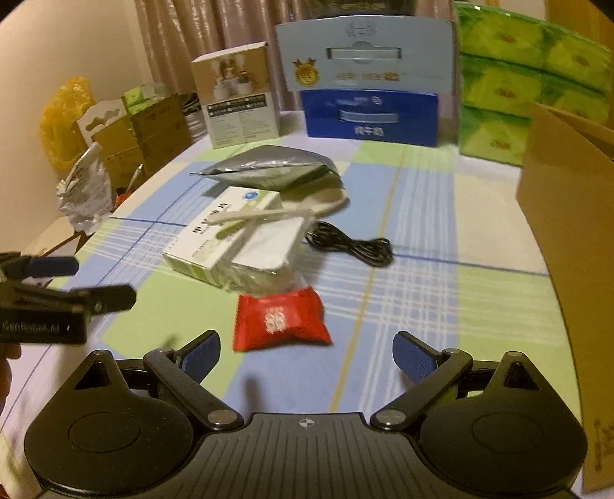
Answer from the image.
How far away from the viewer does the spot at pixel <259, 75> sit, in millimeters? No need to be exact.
about 409 millimetres

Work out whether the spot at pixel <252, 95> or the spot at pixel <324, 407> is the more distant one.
the spot at pixel <252, 95>

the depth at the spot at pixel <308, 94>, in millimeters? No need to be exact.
about 420 millimetres

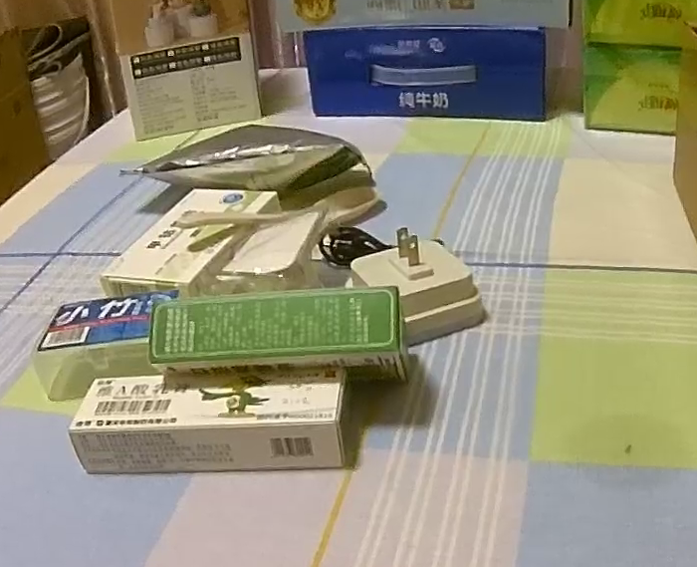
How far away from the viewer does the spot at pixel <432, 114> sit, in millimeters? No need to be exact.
about 695 millimetres

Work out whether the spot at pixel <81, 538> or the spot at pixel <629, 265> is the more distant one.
the spot at pixel <629, 265>

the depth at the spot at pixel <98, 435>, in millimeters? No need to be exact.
about 321 millimetres

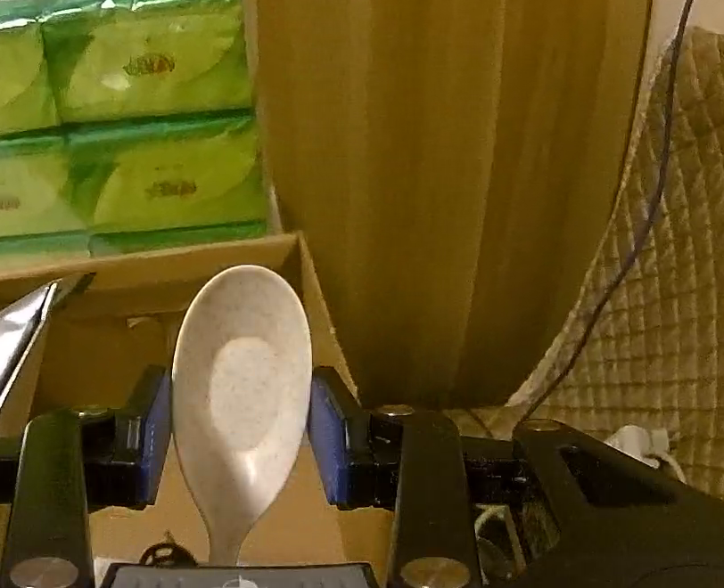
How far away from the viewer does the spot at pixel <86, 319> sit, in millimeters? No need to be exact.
about 377 millimetres

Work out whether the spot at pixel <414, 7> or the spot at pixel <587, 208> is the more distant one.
the spot at pixel <587, 208>

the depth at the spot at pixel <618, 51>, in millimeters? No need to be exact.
about 726 millimetres

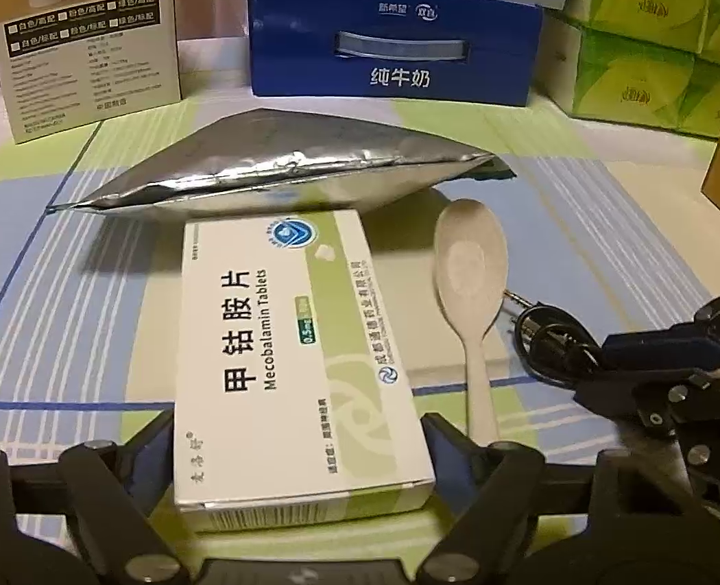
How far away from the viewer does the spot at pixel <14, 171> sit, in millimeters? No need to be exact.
about 269 millimetres

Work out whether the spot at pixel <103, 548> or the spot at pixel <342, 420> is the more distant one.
the spot at pixel <342, 420>

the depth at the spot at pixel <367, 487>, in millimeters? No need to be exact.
about 127 millimetres

